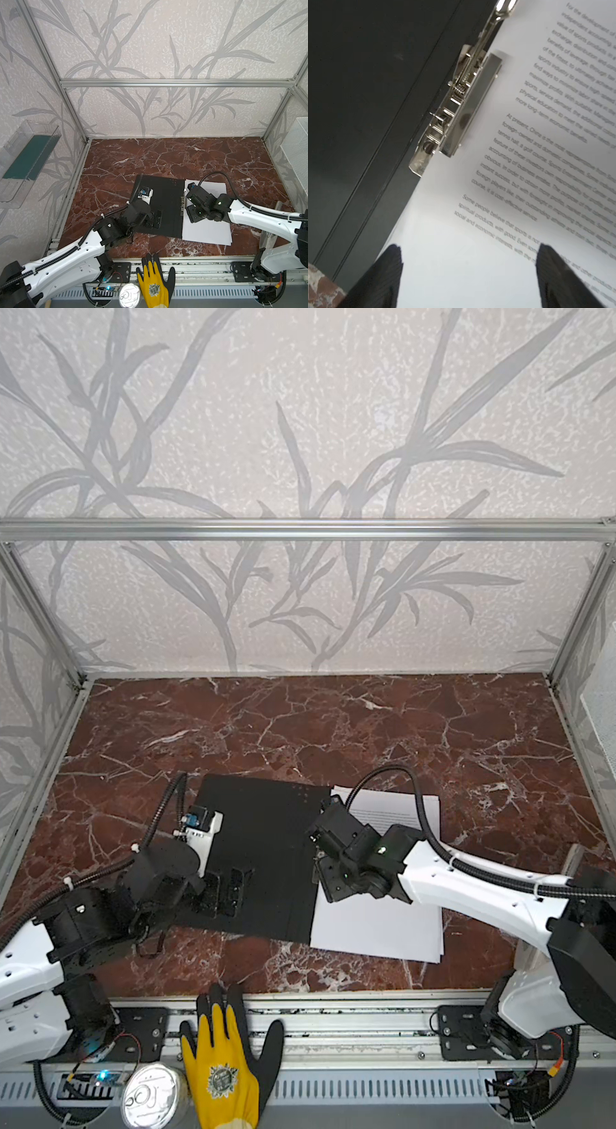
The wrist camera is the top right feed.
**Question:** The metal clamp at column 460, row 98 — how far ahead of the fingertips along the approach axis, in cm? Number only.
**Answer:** 9.5

